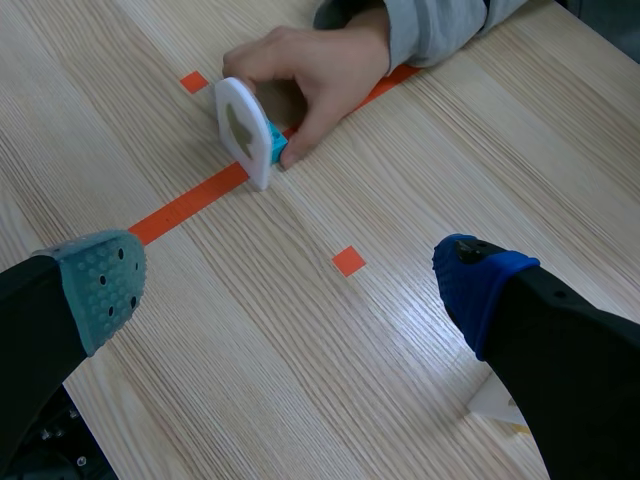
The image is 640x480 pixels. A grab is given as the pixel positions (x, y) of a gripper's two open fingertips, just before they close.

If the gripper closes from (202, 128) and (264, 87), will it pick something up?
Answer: Yes

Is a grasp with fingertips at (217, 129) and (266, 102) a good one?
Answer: Yes

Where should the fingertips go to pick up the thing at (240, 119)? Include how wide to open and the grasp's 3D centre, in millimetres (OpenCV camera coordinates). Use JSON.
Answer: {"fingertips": [[198, 87], [288, 161]], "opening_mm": 90, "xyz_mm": [-59, -81, 277]}

